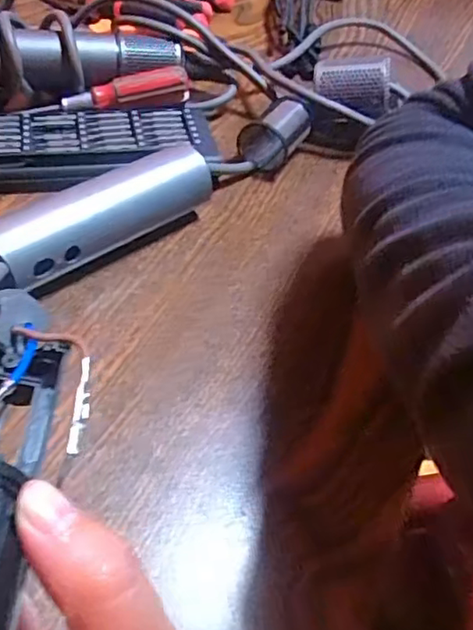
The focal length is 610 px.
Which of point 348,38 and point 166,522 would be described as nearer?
point 166,522

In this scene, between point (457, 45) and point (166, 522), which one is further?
point (457, 45)

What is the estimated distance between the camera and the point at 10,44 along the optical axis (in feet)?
1.162

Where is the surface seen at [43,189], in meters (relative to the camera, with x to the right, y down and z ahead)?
(-0.113, -0.073, 0.342)

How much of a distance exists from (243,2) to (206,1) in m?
0.051

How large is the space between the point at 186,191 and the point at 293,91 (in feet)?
0.374

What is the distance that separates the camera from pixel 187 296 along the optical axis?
314 millimetres

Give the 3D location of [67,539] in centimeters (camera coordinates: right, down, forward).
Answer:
(-3.5, 4.6, 12.8)

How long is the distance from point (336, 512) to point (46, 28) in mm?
334

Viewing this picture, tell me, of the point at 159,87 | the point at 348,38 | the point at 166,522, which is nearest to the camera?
the point at 166,522

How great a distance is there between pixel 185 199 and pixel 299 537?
177mm

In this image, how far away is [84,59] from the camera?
1.244 ft

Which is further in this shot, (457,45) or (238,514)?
(457,45)

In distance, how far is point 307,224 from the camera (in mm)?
363

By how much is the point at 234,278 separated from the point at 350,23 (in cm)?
28.6

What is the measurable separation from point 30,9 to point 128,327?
1.142 feet

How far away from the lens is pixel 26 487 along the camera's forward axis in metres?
0.133

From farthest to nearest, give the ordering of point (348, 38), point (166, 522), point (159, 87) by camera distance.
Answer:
point (348, 38) > point (159, 87) > point (166, 522)

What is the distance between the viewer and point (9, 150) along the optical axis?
34.1 cm

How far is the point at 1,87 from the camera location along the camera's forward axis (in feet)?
1.193

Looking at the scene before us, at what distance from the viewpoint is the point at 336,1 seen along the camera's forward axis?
0.557 m

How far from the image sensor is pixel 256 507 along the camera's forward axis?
0.253 m

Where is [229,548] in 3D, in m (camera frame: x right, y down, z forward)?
(-0.004, 0.085, 0.241)
